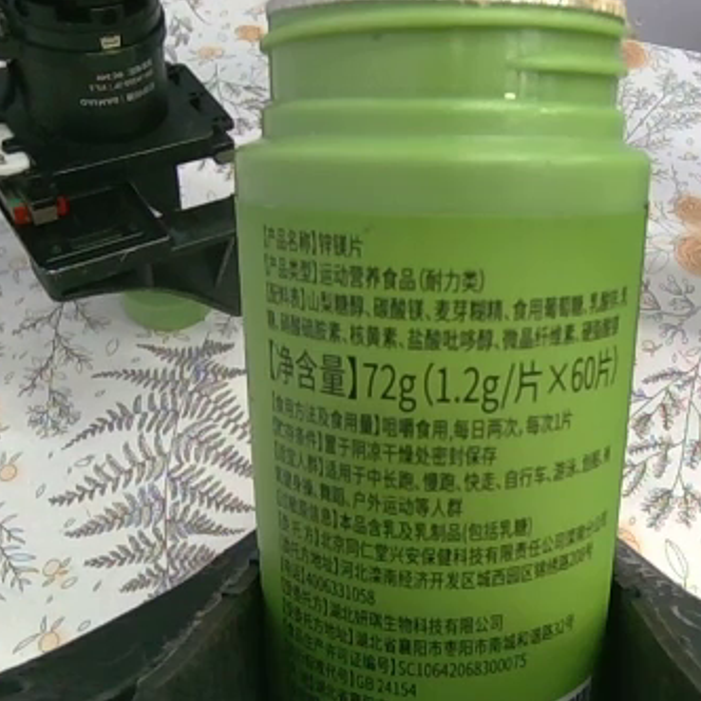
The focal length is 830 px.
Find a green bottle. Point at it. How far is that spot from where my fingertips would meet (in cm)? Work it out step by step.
Where the fingertips would meet: pixel (433, 545), depth: about 14.9 cm
Green bottle: pixel (442, 410), depth: about 8.6 cm
Ahead = object depth - fingertip depth = 8.6 - 14.9 = -6.3 cm
Right of the fingertips: about 0.2 cm
Down from the fingertips: about -2.2 cm
Total distance = sqrt(ahead^2 + right^2 + down^2) = sqrt((-6.3)^2 + 0.2^2 + (-2.2)^2) = 6.7 cm
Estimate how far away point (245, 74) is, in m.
0.564
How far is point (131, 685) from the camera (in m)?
0.076
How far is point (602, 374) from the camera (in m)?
0.093
